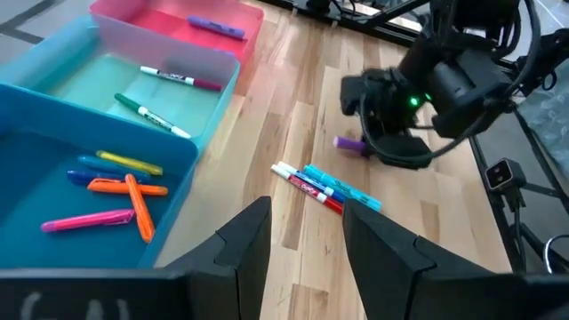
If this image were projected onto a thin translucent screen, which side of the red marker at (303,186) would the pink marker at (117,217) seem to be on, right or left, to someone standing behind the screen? right
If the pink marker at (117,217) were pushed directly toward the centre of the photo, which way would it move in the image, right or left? right
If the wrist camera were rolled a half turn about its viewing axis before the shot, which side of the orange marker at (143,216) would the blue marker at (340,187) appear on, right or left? left
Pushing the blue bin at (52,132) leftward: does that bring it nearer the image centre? no
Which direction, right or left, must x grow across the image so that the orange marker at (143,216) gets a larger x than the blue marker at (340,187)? left
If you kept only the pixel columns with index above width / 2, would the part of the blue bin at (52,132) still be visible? no
